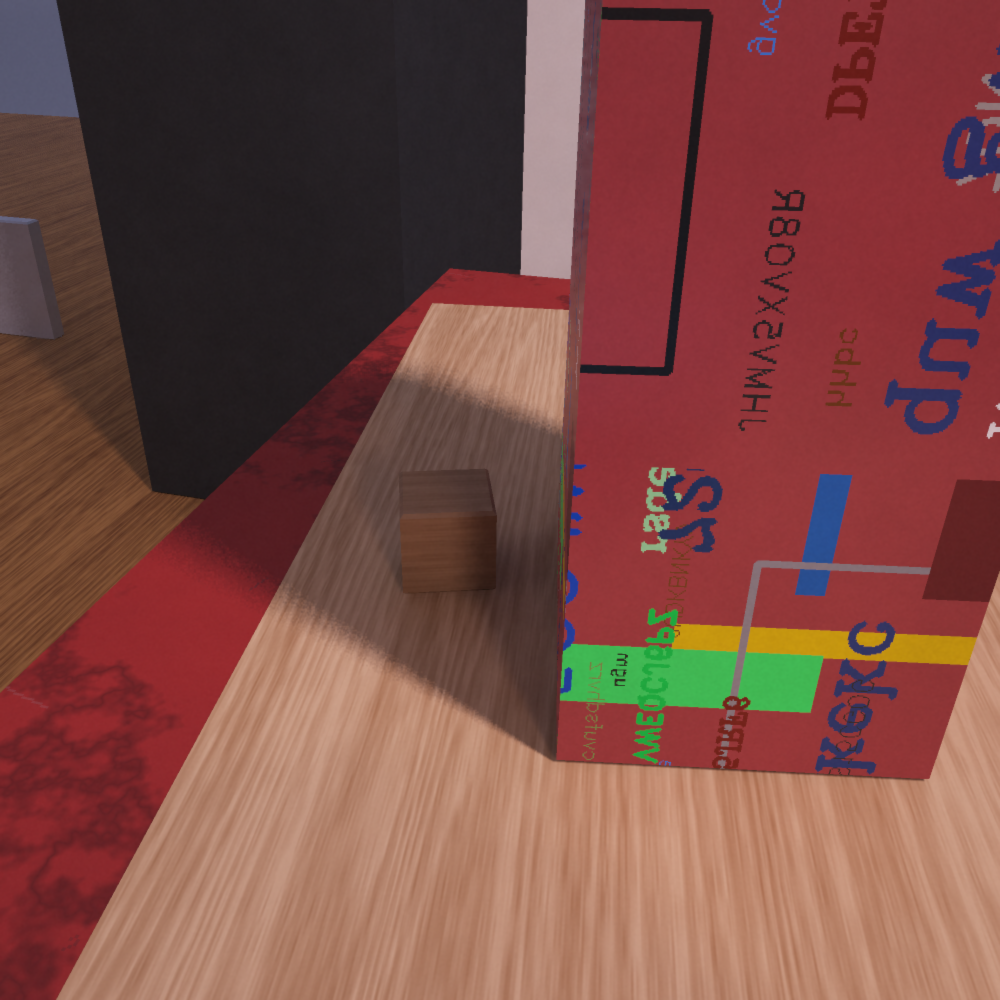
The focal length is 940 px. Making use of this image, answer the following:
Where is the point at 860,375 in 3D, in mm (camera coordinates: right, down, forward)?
(50, -17, 132)

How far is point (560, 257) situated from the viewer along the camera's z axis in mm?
629

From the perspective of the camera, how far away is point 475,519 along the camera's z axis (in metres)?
0.207

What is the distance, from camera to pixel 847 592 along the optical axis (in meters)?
0.150

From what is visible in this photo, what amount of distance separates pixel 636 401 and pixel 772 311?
0.072ft

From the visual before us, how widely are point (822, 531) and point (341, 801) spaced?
3.63 inches

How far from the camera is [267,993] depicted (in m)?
0.133

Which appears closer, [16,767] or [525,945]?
[525,945]

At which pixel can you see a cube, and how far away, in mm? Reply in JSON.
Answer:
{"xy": [447, 531], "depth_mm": 208}

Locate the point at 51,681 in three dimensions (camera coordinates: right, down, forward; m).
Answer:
(-0.090, 0.036, 0.189)

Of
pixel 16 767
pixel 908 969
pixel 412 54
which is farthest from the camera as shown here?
pixel 412 54

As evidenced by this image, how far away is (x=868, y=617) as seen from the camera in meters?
0.152

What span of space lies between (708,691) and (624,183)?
8.6 cm

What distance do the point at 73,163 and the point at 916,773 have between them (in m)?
4.437

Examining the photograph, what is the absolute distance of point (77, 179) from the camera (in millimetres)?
3665

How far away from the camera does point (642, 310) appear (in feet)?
0.422

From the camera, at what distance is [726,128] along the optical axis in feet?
0.382

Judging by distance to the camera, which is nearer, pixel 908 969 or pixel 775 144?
pixel 775 144
